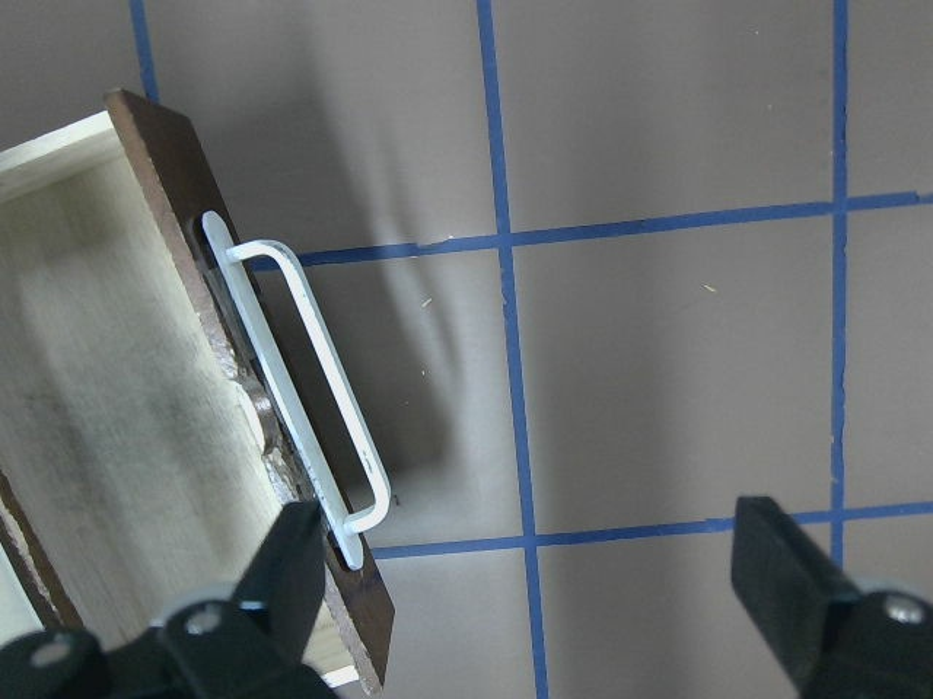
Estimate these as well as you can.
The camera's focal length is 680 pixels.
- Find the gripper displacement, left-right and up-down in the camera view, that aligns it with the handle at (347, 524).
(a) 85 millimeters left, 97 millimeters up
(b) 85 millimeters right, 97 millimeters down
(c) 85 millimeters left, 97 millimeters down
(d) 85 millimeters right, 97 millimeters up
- (c) 85 millimeters left, 97 millimeters down
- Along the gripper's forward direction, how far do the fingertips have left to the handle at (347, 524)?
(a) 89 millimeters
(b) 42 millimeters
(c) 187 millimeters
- (c) 187 millimeters
